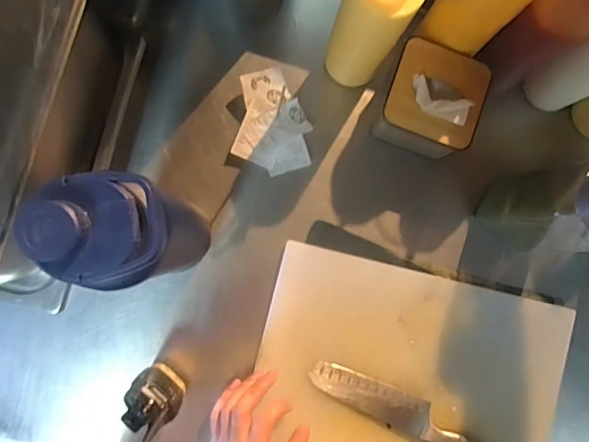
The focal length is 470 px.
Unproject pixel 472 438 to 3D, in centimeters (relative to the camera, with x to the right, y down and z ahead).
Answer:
(22.8, 27.8, 58.3)

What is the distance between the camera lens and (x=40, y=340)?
578 millimetres

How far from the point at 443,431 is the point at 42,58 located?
0.578m

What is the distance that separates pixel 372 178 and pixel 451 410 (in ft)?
1.026

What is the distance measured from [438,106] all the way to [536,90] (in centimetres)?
17.3

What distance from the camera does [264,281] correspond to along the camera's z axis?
0.585 m

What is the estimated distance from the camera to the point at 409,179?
2.039 ft

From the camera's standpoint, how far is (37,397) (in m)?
0.570

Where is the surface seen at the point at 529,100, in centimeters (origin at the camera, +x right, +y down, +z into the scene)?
(32.0, -16.4, 60.9)

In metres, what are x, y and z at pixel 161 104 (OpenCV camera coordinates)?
(-0.167, -0.148, 0.607)

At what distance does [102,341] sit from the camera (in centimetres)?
57.9

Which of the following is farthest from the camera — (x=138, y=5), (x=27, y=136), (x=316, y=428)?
(x=316, y=428)

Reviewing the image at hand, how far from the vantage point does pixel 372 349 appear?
58.4 cm

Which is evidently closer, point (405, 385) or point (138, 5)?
point (138, 5)

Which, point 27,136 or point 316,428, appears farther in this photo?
point 316,428

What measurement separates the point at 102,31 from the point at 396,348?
494mm

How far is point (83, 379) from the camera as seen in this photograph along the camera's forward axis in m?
0.574

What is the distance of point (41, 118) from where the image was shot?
1.255 feet

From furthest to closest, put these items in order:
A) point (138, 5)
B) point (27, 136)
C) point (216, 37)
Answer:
point (216, 37) > point (138, 5) > point (27, 136)

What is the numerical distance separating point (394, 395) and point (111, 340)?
35.0cm

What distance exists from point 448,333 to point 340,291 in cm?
15.2

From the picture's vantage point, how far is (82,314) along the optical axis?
0.577m
